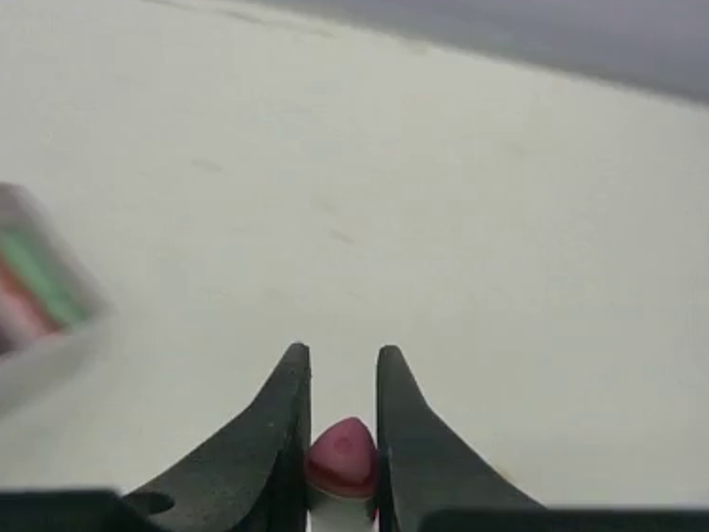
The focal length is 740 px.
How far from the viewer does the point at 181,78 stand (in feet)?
1.831

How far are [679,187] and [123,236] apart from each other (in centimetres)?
53.1

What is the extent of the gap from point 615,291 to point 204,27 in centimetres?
40.3

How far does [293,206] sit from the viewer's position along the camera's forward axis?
542 mm

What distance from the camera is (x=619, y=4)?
25.69 inches

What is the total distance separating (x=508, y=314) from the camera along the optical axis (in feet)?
1.867

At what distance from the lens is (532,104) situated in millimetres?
692

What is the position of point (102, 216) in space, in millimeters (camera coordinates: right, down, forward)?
(-164, -32, 485)

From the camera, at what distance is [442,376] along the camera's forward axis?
0.522 meters

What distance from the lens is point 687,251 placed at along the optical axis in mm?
680

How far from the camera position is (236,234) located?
0.514m

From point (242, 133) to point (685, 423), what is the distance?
0.421 metres

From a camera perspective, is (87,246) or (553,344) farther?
(553,344)

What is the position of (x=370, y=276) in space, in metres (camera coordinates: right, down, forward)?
(0.012, 0.008, 0.539)

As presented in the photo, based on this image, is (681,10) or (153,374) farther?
(681,10)

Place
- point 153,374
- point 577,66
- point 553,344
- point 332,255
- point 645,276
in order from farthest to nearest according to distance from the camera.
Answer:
point 577,66 → point 645,276 → point 553,344 → point 332,255 → point 153,374

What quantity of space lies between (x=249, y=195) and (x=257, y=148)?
0.043 m

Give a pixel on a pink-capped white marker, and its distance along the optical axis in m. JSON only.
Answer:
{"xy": [340, 474], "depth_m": 0.115}
